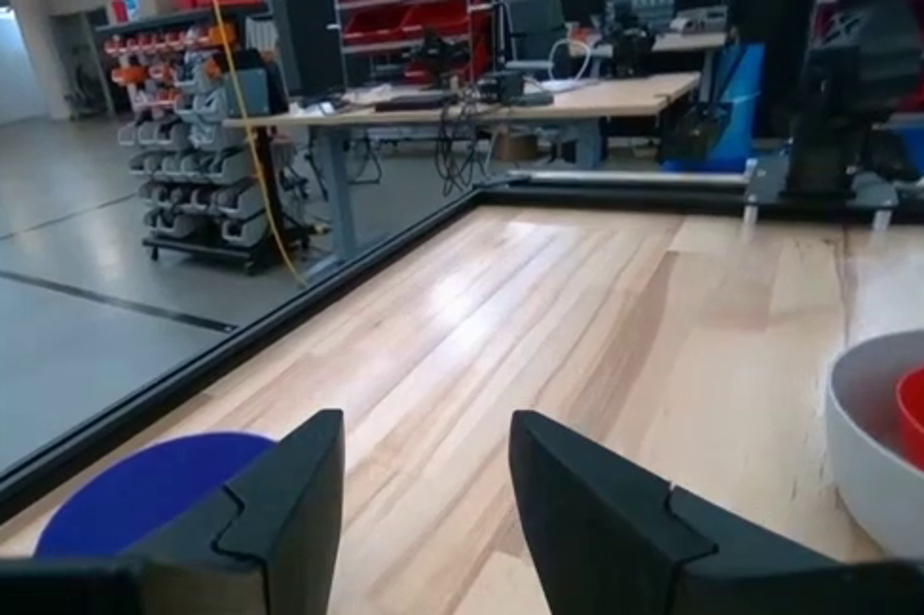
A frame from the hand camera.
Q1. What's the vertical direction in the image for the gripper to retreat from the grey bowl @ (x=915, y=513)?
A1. up

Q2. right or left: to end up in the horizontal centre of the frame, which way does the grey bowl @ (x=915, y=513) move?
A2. left

